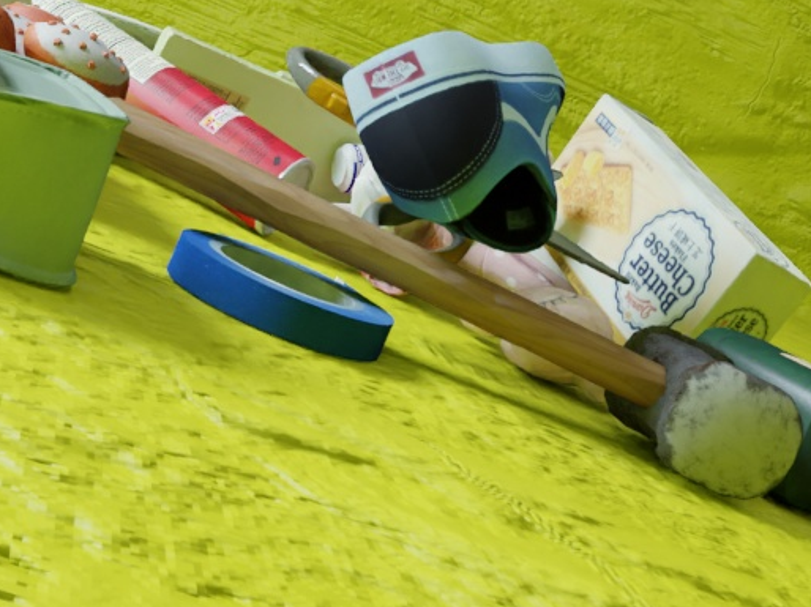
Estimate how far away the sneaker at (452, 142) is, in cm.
69.2
